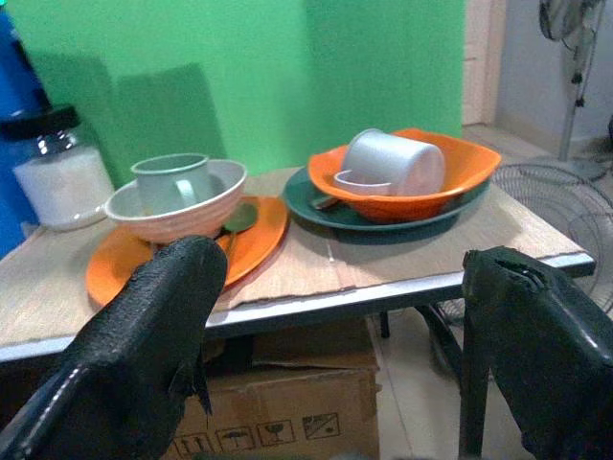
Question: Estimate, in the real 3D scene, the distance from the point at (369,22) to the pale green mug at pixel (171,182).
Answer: 350 millimetres or so.

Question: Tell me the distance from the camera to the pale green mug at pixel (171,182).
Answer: I'd estimate 389 millimetres.

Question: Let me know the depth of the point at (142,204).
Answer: The camera is 411 millimetres from the point at (142,204).

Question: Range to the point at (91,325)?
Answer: I'd estimate 63 millimetres.

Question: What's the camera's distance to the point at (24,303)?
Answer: That's 395 millimetres.

